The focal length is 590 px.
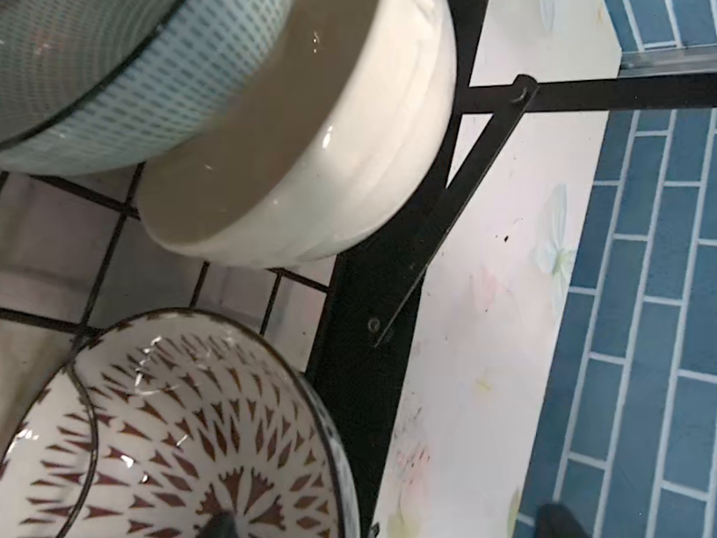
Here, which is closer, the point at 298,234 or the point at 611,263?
the point at 298,234

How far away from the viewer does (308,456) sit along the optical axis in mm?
174

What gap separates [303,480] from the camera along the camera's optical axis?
0.178 metres

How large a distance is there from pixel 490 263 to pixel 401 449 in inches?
5.62

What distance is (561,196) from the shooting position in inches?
21.08

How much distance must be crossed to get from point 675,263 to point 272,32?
56.7 cm

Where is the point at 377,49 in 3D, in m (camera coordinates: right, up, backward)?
(0.005, 0.047, -0.132)

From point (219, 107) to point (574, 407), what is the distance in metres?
0.539

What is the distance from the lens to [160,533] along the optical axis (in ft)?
0.684

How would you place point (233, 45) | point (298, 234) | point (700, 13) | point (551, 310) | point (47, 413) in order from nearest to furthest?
point (233, 45) → point (298, 234) → point (47, 413) → point (551, 310) → point (700, 13)

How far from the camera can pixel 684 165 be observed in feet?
2.021

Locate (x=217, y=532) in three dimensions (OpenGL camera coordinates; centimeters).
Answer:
(-2.0, -3.5, -9.2)

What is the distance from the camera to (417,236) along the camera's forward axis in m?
0.241

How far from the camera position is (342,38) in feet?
0.441

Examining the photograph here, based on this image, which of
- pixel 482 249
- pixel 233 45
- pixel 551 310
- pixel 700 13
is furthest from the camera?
pixel 700 13

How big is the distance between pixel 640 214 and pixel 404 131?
561 millimetres

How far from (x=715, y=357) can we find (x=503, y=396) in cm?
21.2

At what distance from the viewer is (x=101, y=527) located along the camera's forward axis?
0.671 ft

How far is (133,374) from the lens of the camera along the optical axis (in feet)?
0.645

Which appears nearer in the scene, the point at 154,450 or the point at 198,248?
the point at 198,248

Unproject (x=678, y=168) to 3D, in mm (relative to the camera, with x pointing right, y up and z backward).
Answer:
(346, 103, -618)

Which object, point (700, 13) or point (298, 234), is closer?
point (298, 234)

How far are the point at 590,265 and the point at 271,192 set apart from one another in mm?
564
